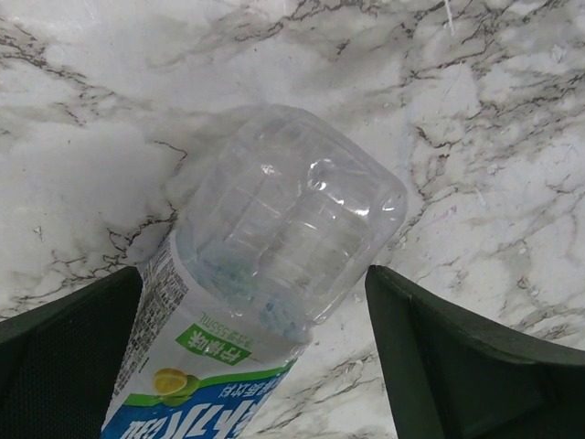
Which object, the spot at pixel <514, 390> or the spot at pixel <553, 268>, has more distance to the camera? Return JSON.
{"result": "spot at pixel <553, 268>"}
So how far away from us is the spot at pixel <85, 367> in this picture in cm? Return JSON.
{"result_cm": 10.1}
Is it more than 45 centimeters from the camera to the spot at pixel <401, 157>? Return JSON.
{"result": false}
